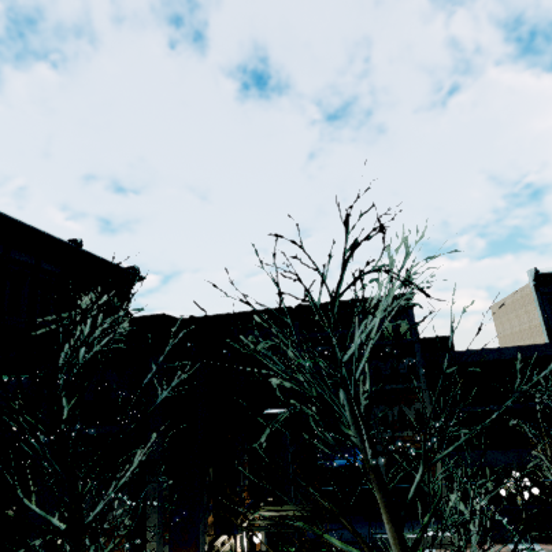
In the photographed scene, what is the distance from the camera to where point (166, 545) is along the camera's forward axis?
443 inches

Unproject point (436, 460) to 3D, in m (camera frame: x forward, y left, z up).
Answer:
(5.75, -2.01, -2.31)

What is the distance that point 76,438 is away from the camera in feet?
26.7

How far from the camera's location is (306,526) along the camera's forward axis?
632cm

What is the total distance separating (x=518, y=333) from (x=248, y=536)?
28.4m

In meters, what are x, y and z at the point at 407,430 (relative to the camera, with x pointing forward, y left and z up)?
(25.65, -7.42, -8.70)

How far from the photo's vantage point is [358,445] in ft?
21.3

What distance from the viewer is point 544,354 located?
26842 mm

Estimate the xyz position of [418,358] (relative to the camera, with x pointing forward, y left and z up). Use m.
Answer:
(26.03, -8.27, -4.77)

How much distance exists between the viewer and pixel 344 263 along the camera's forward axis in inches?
234

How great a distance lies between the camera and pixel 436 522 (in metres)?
24.1

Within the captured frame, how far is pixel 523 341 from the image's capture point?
35.1m

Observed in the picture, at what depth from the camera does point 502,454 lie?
26.2 meters
